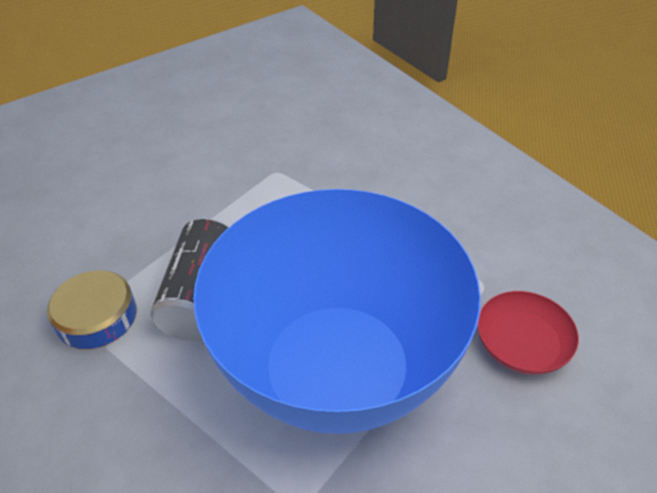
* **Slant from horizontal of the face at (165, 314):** 90 deg
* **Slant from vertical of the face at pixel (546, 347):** 90 deg
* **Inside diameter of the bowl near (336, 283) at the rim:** 24 centimeters
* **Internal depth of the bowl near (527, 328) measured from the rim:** 2 centimeters
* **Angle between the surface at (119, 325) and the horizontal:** 89 deg
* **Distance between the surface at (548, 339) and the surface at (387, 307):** 17 centimeters
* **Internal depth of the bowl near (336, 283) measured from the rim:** 12 centimeters
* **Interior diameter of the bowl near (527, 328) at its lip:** 10 centimeters
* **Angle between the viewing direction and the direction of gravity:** 43 deg
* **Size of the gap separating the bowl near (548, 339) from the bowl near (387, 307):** 5 centimeters
